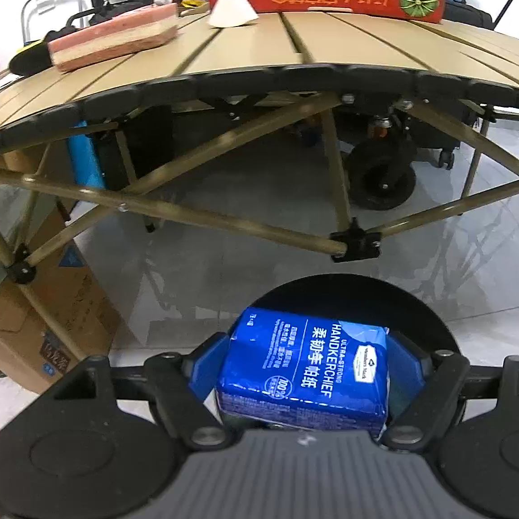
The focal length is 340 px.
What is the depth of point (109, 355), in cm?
53.6
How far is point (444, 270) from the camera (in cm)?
69.3
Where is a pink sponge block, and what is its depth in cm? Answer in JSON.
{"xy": [144, 28], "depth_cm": 18.1}
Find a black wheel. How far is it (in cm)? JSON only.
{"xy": [369, 162], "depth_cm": 72.9}
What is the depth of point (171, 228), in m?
0.785
